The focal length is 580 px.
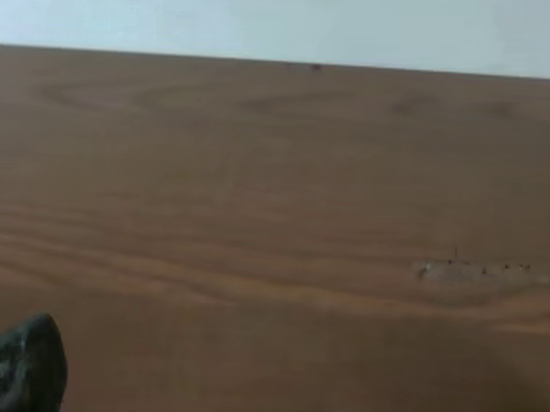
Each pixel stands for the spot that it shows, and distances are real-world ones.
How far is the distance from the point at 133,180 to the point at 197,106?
0.12 m

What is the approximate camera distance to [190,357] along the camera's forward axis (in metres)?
0.30

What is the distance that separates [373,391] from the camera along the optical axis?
11.08 inches

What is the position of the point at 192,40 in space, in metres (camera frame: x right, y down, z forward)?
(-0.084, -0.172, 0.604)

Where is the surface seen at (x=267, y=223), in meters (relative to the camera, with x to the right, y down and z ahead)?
(-0.004, 0.011, 0.389)

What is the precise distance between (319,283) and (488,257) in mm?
107

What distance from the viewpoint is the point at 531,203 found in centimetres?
39.4

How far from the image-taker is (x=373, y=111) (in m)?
0.51

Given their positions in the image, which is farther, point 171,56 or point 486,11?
point 171,56

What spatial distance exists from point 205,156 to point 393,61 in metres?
0.23

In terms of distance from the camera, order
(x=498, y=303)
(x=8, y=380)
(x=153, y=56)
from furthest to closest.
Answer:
(x=153, y=56) > (x=498, y=303) > (x=8, y=380)

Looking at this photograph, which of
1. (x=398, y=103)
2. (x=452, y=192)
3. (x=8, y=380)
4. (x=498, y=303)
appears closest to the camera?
(x=8, y=380)

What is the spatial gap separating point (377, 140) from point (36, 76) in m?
0.34

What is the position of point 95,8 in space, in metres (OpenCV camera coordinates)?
(-0.182, -0.204, 0.607)

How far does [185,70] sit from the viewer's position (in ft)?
1.92

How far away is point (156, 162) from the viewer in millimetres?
455

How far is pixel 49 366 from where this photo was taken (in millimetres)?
97

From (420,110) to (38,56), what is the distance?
0.40 metres

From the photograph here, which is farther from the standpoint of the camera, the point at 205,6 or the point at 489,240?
the point at 205,6

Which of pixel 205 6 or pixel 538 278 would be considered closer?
pixel 538 278

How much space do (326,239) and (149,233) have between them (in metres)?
0.11

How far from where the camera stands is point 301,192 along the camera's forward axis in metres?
0.41

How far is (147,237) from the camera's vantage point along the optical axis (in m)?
0.38
